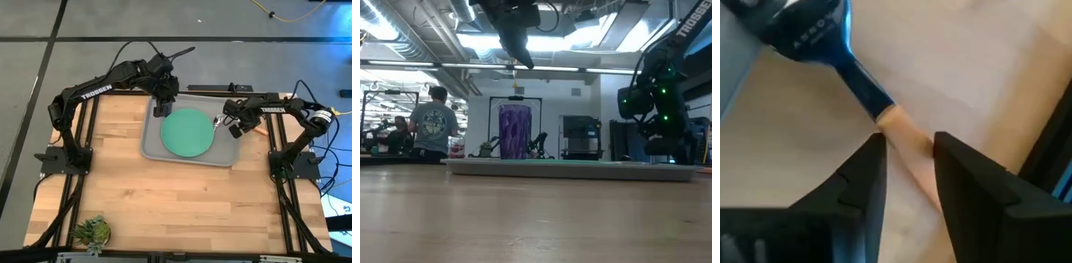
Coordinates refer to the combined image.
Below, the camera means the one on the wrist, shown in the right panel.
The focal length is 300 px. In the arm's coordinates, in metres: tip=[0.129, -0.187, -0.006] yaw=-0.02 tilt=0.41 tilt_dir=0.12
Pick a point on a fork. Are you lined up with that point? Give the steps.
Fork: pixel (795, 14)
Going straight down, the gripper lands at: (903, 146)
Error right in the picture: about -0.037 m
Error up in the picture: about 0.048 m
Picture right, in the arm's axes = (cos(yaw), sin(yaw)) = (cos(-0.02), sin(-0.02)) = (1.000, -0.020)
Picture up, in the arm's axes = (-sin(yaw), cos(yaw)) = (0.020, 1.000)
Move = error right * picture right + error up * picture up = -0.037 * (1.000, -0.020) + 0.048 * (0.020, 1.000) = (-0.036, 0.049) m
Goal = tip + move = (0.129, -0.187) + (-0.036, 0.049) = (0.093, -0.138) m
Length of the move = sqrt((-0.036)^2 + 0.049^2) = 0.061 m
Lined up (within 0.02 m)? 0.061 >= 0.02, so no
